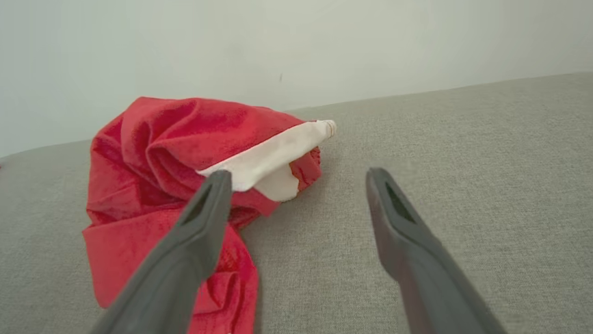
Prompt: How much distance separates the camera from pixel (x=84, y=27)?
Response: Maybe 25.8 in.

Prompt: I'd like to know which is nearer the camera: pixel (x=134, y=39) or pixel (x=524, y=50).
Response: Pixel (x=524, y=50) is closer to the camera.

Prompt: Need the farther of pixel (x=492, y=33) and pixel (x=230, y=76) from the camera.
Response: Pixel (x=230, y=76) is more distant.

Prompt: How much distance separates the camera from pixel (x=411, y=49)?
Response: Estimated at 22.9 in.

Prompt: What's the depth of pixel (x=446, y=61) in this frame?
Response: About 22.9 in.

